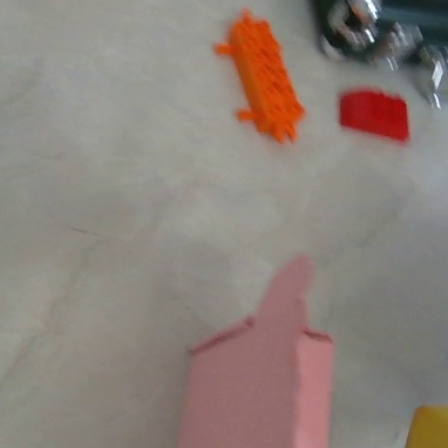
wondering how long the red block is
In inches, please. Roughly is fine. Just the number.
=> 2
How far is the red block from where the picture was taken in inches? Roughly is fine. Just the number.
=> 15
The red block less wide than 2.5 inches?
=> Yep
